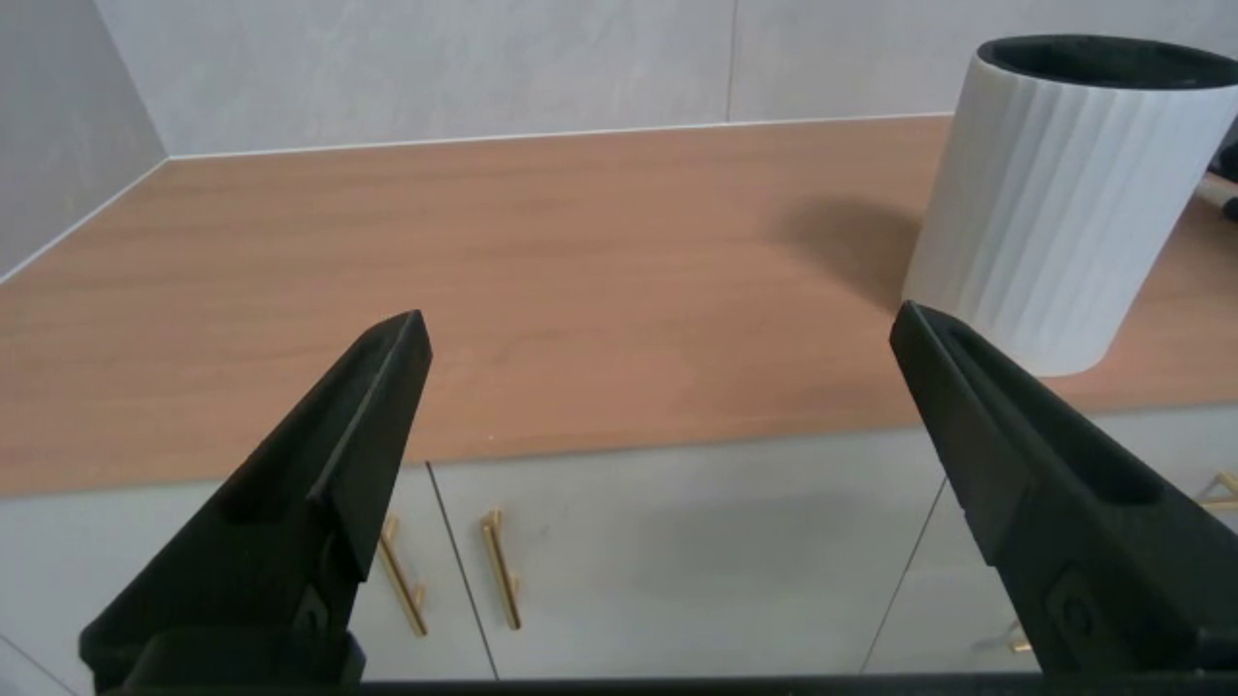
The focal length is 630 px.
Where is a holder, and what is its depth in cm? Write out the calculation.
Location: (1064, 194)
Edge pixels: (955, 118), (1168, 235)
Size in the image = √((1168 − 955)² + (235 − 118)²) = 243 px
True size ≈ 15.1 cm
Distance from the camera = focal length × true size ÷ size in the image = 630 × 15.1 ÷ 243 = 39.1 cm
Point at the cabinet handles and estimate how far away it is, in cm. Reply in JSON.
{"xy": [500, 569], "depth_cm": 48.7}
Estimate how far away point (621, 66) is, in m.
0.851
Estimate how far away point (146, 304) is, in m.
0.558
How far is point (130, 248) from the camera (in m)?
0.650
